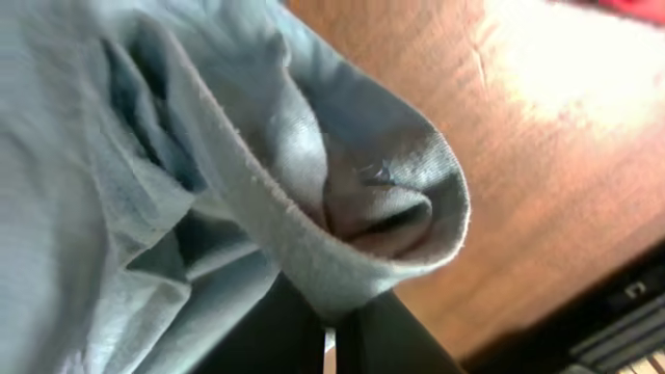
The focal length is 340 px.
(1) Which is farther out, the surface at (620, 284) or the surface at (646, 98)? Return JSON.
Solution: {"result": "surface at (620, 284)"}
(2) What's farther from the viewpoint: the surface at (192, 51) or the surface at (488, 193)? Return JSON.
Solution: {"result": "surface at (488, 193)"}
(3) Of the surface at (660, 170) and the surface at (615, 322), is the latter farther from the camera? Return JSON.
Solution: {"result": true}
